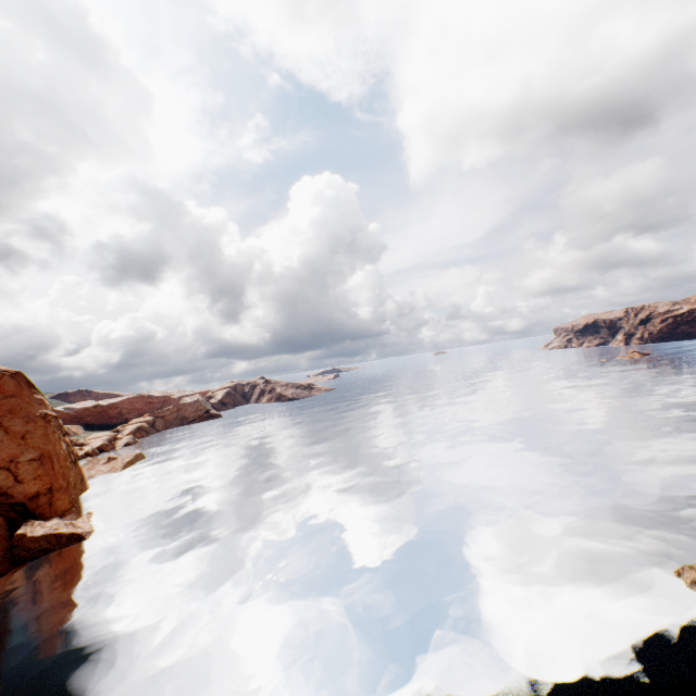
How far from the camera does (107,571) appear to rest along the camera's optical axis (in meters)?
27.4

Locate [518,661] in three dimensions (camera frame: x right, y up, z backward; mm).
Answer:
(7111, -13108, -14539)

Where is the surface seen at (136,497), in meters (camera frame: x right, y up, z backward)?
(-27.33, -19.32, -44.97)

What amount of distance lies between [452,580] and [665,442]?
30.5m

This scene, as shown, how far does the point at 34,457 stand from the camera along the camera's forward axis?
4031 cm

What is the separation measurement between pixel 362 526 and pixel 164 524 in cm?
2087

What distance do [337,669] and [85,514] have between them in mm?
38940

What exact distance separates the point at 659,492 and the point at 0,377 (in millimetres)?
67367

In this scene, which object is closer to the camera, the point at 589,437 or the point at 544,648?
the point at 544,648

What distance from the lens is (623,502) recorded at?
2530 cm

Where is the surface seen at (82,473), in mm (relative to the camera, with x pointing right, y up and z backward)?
(-39421, -18622, -51594)

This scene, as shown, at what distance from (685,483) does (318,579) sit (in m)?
28.5

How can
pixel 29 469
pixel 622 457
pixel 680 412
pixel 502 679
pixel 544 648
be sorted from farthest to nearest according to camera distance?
1. pixel 680 412
2. pixel 29 469
3. pixel 622 457
4. pixel 544 648
5. pixel 502 679

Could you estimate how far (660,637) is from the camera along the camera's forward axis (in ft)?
48.0

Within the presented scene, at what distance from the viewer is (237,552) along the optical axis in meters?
27.0

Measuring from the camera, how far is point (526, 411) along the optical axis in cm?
5731

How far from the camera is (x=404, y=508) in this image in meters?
30.0

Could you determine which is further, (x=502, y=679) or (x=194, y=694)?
(x=194, y=694)

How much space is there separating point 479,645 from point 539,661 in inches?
95.2

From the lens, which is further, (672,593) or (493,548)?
(493,548)

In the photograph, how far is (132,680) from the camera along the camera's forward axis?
16.7m

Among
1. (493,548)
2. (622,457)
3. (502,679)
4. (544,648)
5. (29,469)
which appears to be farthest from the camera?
(29,469)

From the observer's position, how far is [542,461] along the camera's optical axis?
3544 centimetres
